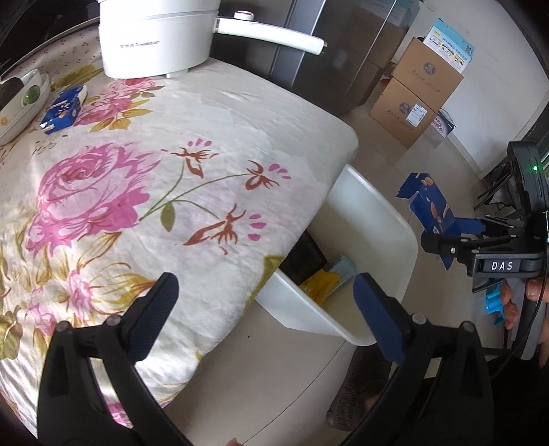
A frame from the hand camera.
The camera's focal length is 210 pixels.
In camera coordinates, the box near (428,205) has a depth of 6.6 in.
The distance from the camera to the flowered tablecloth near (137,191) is 6.4 in.
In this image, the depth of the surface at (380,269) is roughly 13.6 in.
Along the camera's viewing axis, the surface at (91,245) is 5.1 in out.
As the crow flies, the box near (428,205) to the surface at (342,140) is 6.1 in.
